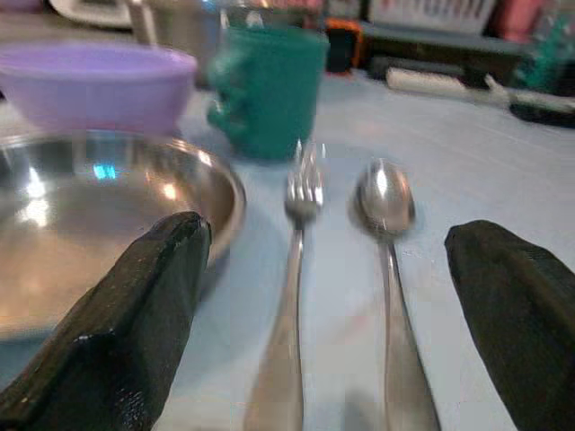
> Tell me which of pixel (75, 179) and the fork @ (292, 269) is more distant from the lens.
Pixel (75, 179).
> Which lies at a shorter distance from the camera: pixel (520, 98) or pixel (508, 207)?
Pixel (508, 207).
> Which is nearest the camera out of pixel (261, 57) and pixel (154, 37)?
Pixel (261, 57).
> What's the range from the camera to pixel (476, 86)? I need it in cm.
56 cm.
